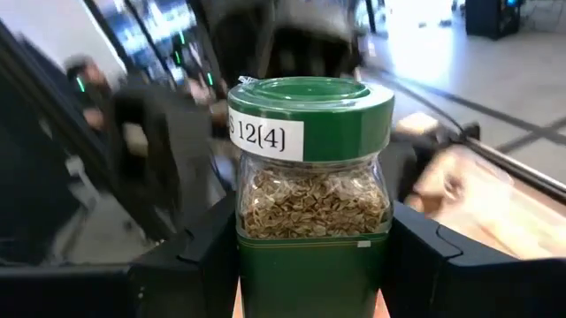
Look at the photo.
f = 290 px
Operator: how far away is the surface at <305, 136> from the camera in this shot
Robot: 6.3 cm
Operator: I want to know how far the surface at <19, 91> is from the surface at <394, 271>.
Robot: 57.9 cm
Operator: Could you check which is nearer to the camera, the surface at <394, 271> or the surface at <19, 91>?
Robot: the surface at <394, 271>
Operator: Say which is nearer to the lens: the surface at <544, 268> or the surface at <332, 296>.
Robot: the surface at <544, 268>
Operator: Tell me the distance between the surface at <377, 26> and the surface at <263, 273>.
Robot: 516.1 cm
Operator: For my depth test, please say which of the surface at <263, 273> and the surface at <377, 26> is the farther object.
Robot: the surface at <377, 26>
